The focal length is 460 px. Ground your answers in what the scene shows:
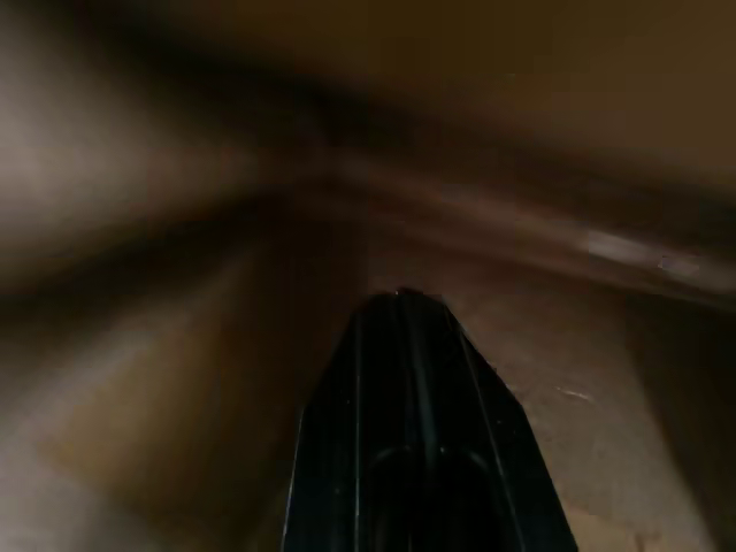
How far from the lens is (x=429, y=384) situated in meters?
0.065

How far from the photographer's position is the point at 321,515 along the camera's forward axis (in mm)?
52

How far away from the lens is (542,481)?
5.6 cm

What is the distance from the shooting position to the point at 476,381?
66 mm

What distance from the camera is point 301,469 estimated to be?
0.057 meters

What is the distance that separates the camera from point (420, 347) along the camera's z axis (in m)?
0.070

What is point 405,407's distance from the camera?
0.062 metres

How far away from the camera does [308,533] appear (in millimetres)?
56

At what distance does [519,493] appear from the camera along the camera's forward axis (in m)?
0.054
